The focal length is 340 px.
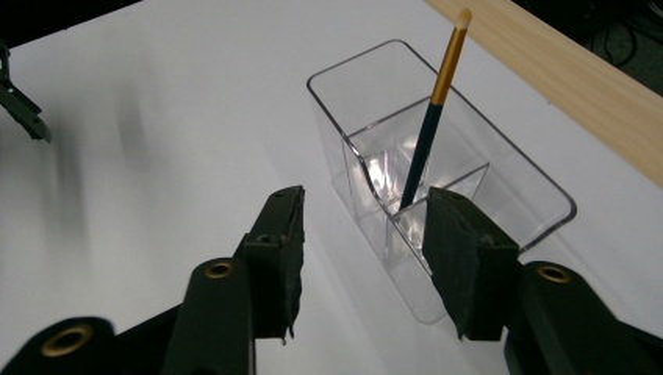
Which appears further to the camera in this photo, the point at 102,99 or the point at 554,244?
the point at 102,99

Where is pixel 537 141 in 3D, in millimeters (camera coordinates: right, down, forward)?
(164, -38, 267)

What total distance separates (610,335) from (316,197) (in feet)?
0.712

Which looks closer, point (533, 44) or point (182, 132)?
point (182, 132)

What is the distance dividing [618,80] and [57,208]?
52.1cm

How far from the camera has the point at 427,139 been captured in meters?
0.179

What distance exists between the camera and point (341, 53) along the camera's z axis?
0.339 meters

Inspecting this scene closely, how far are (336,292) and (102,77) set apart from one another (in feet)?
1.160

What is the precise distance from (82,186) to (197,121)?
116mm

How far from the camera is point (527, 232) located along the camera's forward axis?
15.8 centimetres

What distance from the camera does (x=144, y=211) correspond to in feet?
0.908

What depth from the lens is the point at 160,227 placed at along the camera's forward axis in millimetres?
267

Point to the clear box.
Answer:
(540, 191)

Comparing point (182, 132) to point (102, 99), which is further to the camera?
point (102, 99)

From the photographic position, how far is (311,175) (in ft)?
0.894

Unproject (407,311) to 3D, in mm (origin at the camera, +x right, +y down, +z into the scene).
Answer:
(48, 77, 212)

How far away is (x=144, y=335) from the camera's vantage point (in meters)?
0.062

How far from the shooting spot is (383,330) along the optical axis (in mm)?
208
